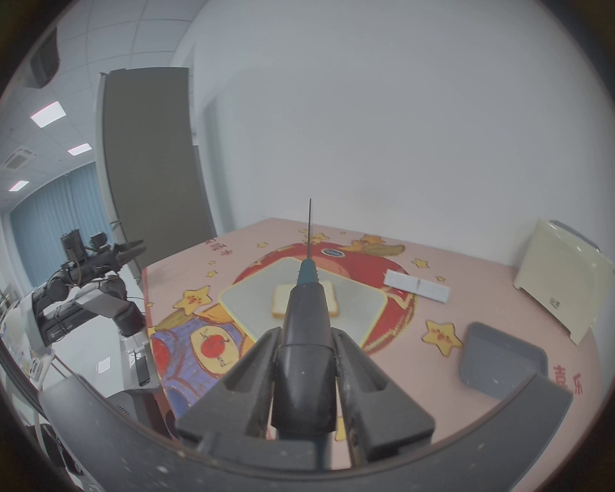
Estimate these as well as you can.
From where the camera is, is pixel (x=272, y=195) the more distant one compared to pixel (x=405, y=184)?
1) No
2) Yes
2) Yes
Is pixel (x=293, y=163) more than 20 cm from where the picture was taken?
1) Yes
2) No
1) Yes
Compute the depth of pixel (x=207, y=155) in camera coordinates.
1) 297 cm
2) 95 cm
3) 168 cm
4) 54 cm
2) 95 cm
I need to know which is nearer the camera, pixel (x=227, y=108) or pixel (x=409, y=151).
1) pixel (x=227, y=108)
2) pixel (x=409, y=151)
2) pixel (x=409, y=151)
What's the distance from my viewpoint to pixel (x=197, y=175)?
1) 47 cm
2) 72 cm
2) 72 cm
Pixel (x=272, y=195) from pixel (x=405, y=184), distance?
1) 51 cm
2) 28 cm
1) 51 cm
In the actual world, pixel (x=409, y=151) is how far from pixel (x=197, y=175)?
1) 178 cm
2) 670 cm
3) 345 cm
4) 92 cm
4) 92 cm
